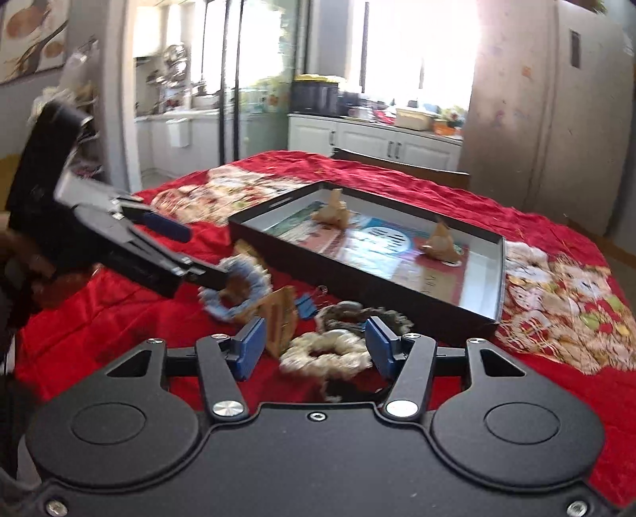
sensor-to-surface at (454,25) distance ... 1566 mm
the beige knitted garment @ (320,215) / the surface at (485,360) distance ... beige knitted garment not visible
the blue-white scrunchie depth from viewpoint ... 267 mm
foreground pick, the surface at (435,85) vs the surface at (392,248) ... the surface at (392,248)
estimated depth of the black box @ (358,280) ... 274 mm
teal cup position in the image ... teal cup not visible
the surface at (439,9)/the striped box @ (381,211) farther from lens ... striped box not visible
